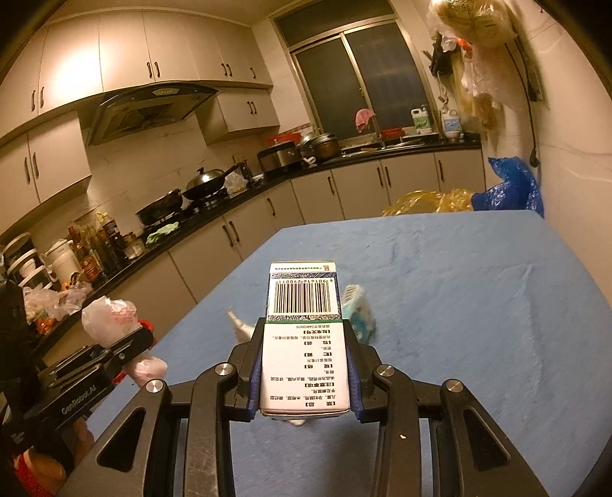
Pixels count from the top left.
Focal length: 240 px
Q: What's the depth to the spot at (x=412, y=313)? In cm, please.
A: Around 25 cm.
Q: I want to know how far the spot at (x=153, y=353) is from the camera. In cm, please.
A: Roughly 31 cm from the viewpoint.
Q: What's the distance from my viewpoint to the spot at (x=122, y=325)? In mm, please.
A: The camera is 148 mm from the spot at (x=122, y=325).
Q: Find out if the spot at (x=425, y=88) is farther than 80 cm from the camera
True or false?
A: true
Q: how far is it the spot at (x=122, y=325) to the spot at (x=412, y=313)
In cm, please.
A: Around 29 cm.
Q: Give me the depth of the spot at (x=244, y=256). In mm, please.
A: I'd say 1330 mm.
